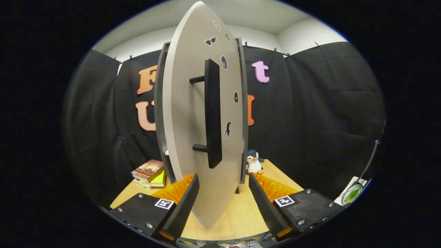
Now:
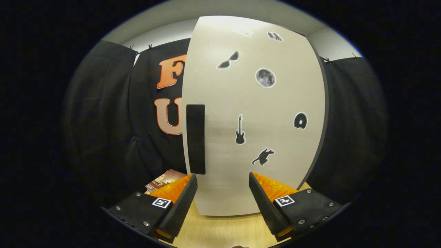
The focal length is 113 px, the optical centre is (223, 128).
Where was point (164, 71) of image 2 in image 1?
[143, 79]
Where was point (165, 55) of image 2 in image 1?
[143, 65]
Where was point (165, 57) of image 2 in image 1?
[143, 66]
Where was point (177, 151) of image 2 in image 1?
[155, 145]
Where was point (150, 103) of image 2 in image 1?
[132, 106]
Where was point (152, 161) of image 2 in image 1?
[136, 156]
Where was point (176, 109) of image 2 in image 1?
[152, 109]
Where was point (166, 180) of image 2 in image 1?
[148, 166]
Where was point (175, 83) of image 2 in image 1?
[151, 88]
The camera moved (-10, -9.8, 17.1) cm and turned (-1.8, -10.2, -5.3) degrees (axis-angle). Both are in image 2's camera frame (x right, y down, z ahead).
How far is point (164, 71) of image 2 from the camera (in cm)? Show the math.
Match in image 1: (143, 79)
Lens distortion: too large to triangulate
Depth by eye ≈ 62.7 cm
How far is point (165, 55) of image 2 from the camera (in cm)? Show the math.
Match in image 1: (143, 65)
Lens distortion: too large to triangulate
Depth by eye ≈ 60.6 cm
